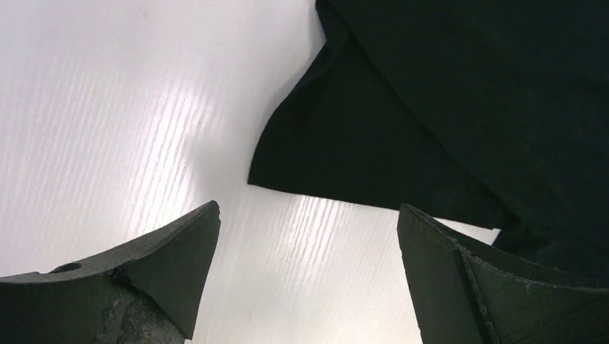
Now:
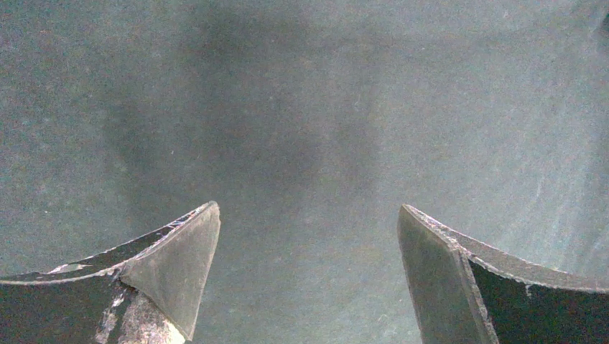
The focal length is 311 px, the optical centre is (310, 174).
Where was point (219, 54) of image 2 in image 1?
out of view
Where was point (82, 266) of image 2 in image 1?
on the gripper
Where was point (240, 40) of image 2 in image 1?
out of view
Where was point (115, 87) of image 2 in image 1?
out of view
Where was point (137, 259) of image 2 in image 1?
on the gripper
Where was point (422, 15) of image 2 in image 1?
out of view
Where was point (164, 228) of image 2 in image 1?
on the gripper
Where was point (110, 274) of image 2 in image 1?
on the gripper
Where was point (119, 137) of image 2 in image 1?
out of view
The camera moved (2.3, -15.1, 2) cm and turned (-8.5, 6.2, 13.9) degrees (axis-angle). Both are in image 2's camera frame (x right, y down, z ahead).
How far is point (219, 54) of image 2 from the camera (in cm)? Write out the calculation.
In image 1: out of view, so can't triangulate
Depth by eye ≈ 15.8 cm
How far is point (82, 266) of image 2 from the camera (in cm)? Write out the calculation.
In image 1: it moves with the camera, so can't triangulate
Depth by eye ≈ 7.5 cm
